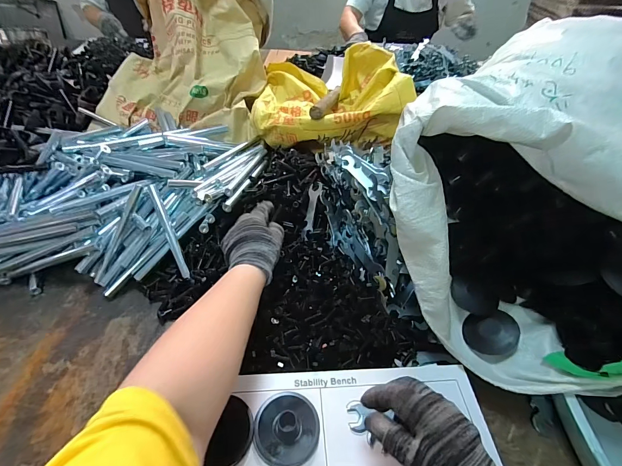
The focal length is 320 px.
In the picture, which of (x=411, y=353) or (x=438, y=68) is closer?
(x=411, y=353)

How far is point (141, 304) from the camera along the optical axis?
0.506 m

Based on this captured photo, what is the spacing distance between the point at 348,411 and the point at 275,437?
0.089 meters

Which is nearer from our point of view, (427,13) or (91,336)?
(91,336)

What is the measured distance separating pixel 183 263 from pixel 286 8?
7.392 ft

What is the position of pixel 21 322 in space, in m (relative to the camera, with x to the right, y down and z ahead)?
(-0.434, 0.135, 0.478)

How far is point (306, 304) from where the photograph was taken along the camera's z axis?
1.482ft

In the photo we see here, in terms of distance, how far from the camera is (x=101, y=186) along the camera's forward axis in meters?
0.548

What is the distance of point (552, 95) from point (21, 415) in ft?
2.572

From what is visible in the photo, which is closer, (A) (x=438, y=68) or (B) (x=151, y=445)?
(B) (x=151, y=445)

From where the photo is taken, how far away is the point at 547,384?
38.5cm

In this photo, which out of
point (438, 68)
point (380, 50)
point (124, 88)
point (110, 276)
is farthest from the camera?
point (438, 68)

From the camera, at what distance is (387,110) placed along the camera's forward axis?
0.604 metres

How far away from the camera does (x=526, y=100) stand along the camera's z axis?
41.8 centimetres

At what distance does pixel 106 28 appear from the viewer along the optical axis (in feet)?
4.291

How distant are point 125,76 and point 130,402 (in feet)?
2.575

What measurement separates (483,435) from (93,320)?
0.553 meters

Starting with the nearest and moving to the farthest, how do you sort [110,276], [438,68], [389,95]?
[110,276] < [389,95] < [438,68]

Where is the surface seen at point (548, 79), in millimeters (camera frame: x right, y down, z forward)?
(333, -215, 446)

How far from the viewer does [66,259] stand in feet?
1.722

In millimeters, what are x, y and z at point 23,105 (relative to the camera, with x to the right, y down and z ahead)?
(-661, -293, 732)

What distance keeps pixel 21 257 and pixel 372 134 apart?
2.206 feet

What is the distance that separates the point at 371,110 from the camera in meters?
0.592
